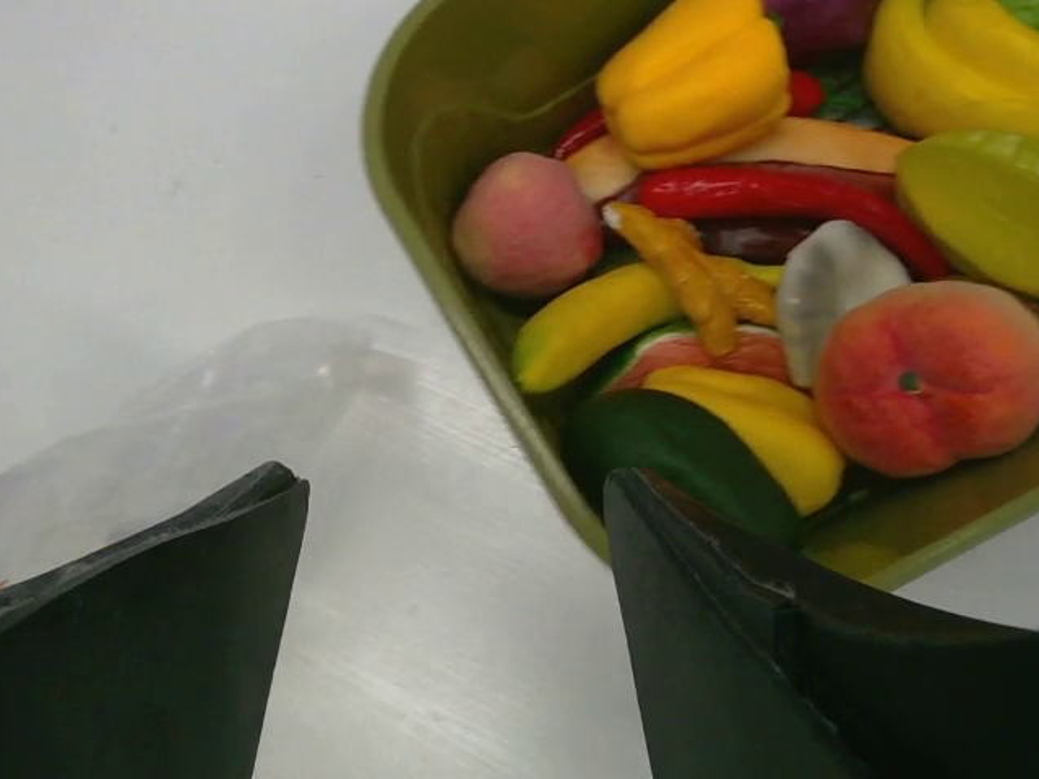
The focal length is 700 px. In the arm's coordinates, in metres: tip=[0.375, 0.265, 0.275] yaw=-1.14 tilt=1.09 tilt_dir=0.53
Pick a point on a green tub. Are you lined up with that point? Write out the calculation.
Green tub: pixel (481, 88)
Going straight down, the gripper lands at: (541, 510)
Gap right in the picture ≈ -0.016 m
Gap up in the picture ≈ 0.191 m
Picture right, in the arm's axes = (cos(yaw), sin(yaw)) = (cos(-1.14), sin(-1.14)) = (0.418, -0.909)
Picture up, in the arm's axes = (-sin(yaw), cos(yaw)) = (0.909, 0.418)
Move = gap right * picture right + gap up * picture up = -0.016 * (0.418, -0.909) + 0.191 * (0.909, 0.418) = (0.167, 0.094) m
Target = tip + move = (0.375, 0.265) + (0.167, 0.094) = (0.542, 0.359) m
Length of the move = sqrt(0.167^2 + 0.094^2) = 0.192 m
Lined up (within 0.02 m)? 0.192 >= 0.02, so no
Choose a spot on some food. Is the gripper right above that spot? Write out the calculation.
Food: pixel (935, 382)
Going straight down, the gripper lands at: (541, 510)
Gap right in the picture ≈ 0.153 m
Gap up in the picture ≈ 0.041 m
Picture right, in the arm's axes = (cos(yaw), sin(yaw)) = (cos(-1.14), sin(-1.14)) = (0.418, -0.909)
Picture up, in the arm's axes = (-sin(yaw), cos(yaw)) = (0.909, 0.418)
Move = gap right * picture right + gap up * picture up = 0.153 * (0.418, -0.909) + 0.041 * (0.909, 0.418) = (0.101, -0.122) m
Target = tip + move = (0.375, 0.265) + (0.101, -0.122) = (0.476, 0.143) m
Length of the move = sqrt(0.101^2 + (-0.122)^2) = 0.158 m
Lined up (within 0.02 m)? 0.158 >= 0.02, so no
